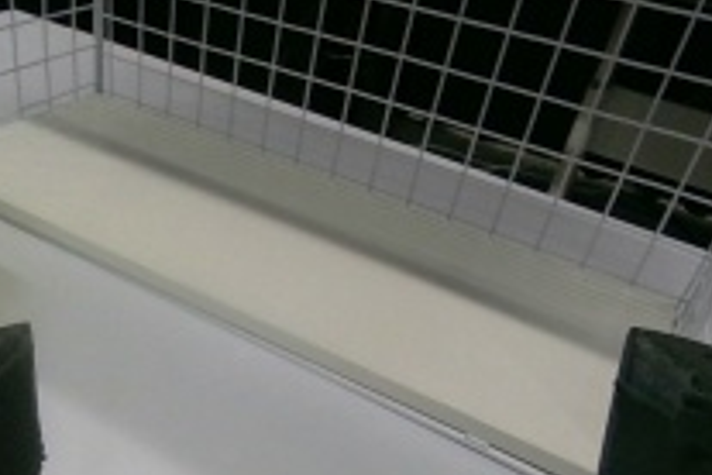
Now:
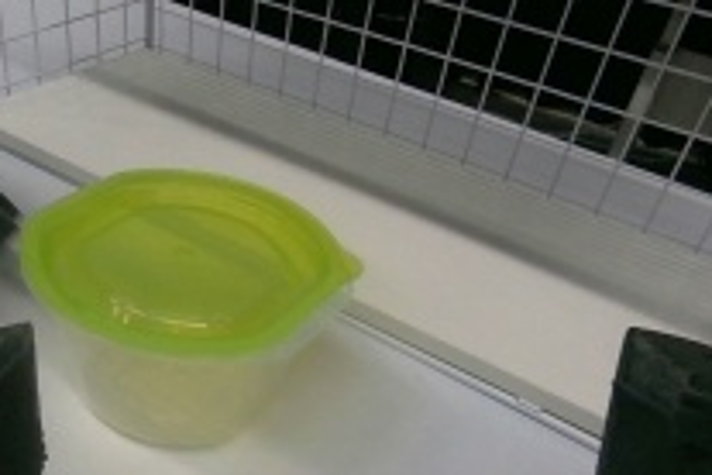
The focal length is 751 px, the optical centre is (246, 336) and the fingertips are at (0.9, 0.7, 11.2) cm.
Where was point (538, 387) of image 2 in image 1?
[484, 422]
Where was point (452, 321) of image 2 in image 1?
[400, 359]
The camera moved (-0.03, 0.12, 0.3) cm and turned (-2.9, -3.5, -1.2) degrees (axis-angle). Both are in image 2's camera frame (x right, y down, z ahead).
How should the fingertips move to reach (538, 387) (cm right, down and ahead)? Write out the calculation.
Match in image 1: (484, 422)
Lens distortion: small
Without the rotation = (484, 422) rotated by (2.9, 3.5, 1.2) degrees = (533, 391)
Shift in x = 533 − 538 = -5 px, too small to triangulate
Depth by eye ≈ 29.0 cm
Right of the camera = (x − centre x) × depth / focal length = (538 − 246) × 29.0 / 751 = 11.3 cm
Down from the camera = (y − centre y) × depth / focal length = (387 − 336) × 29.0 / 751 = 2.0 cm
From the fingertips = (right, down, depth) − fingertips = (11.3, 2.0, 29.0) − (0.9, 0.7, 11.2) = (10.4, 1.3, 17.8) cm
Is that point where the fingertips would close? no
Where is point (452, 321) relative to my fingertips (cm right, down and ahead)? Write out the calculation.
Match in image 1: (400, 359)
Lens distortion: small
Without the rotation = (400, 359) rotated by (2.9, 3.5, 1.2) degrees = (448, 325)
Shift in x = 448 − 452 = -4 px, too small to triangulate
Depth by eye ≈ 31.6 cm
Right of the camera = (x − centre x) × depth / focal length = (452 − 246) × 31.6 / 751 = 8.7 cm
Down from the camera = (y − centre y) × depth / focal length = (321 − 336) × 31.6 / 751 = -0.6 cm
From the fingertips = (right, down, depth) − fingertips = (8.7, -0.6, 31.6) − (0.9, 0.7, 11.2) = (7.8, -1.3, 20.4) cm
Is that point where the fingertips would close? no
